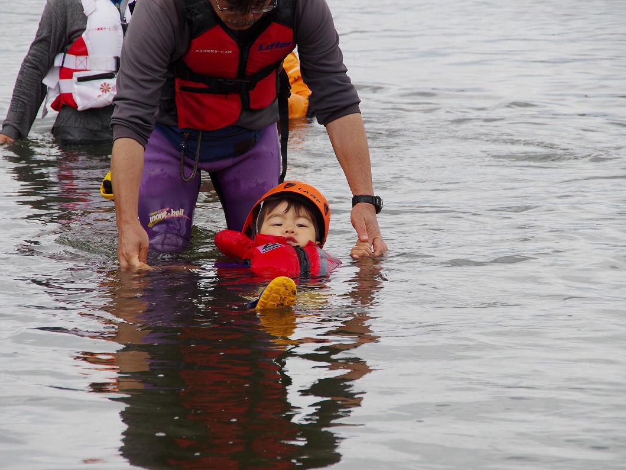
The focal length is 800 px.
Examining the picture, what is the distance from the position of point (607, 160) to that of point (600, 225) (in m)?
2.56

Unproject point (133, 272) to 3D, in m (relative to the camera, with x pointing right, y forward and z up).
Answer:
(-0.96, 4.26, -0.20)

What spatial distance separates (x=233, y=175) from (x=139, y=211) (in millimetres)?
629

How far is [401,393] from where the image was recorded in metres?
3.18

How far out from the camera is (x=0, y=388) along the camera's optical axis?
3155 mm

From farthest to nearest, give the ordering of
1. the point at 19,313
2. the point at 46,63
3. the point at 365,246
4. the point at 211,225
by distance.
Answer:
the point at 46,63 → the point at 211,225 → the point at 365,246 → the point at 19,313

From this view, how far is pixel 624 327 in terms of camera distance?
12.9ft

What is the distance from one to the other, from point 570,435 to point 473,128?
24.7 feet

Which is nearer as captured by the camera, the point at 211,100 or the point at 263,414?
the point at 263,414

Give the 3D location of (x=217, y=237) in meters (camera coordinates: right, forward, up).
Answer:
(-0.61, 5.06, -0.01)

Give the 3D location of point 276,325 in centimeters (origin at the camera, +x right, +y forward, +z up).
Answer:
(-18, 393, -45)

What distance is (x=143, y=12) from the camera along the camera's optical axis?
404 cm

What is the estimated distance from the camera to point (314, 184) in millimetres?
7516

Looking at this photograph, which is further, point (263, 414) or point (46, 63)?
point (46, 63)

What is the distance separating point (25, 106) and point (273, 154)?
13.2 ft

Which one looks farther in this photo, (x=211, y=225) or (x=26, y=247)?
(x=211, y=225)

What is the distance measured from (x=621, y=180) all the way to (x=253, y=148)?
3.81 metres

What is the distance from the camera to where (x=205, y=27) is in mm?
4225

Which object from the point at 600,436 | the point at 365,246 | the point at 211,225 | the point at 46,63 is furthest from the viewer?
the point at 46,63

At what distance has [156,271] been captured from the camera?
476 cm

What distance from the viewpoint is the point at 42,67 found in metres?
7.80

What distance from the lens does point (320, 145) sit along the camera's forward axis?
363 inches

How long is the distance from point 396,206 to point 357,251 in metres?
2.03
